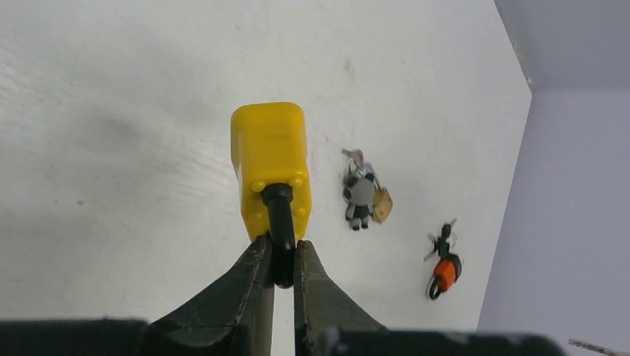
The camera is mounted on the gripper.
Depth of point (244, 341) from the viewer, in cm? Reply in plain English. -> The estimated depth of point (244, 341) from the camera is 6.7 cm.
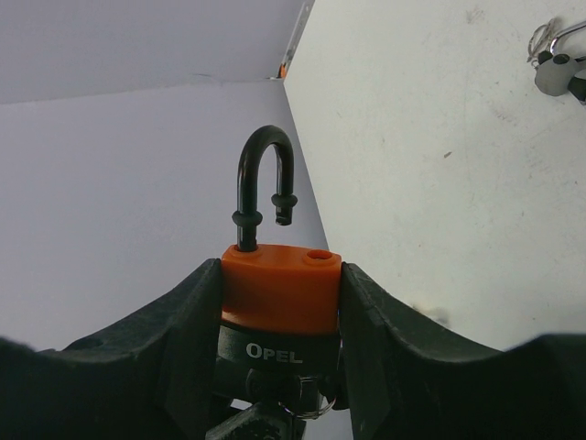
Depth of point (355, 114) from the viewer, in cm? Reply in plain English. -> The estimated depth of point (355, 114) from the camera is 58.3 cm.
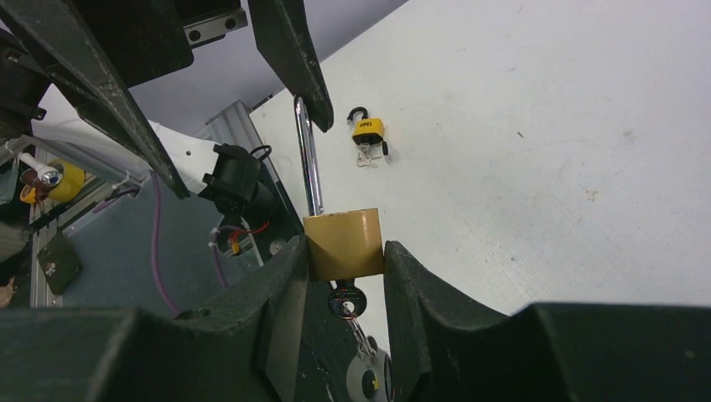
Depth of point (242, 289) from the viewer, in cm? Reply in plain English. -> The estimated depth of point (242, 289) from the camera is 9.0 cm.
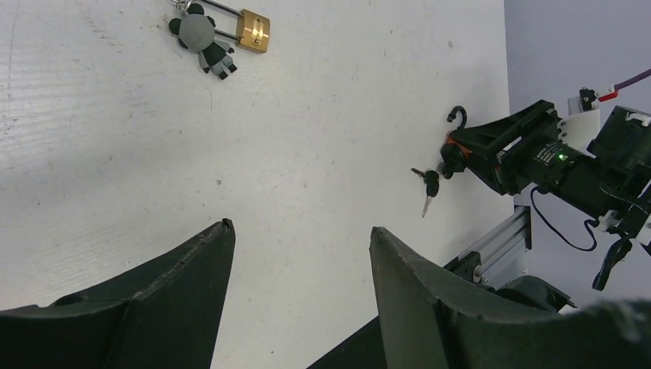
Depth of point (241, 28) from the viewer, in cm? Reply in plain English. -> The estimated depth of point (241, 28) from the camera is 31.0 cm.
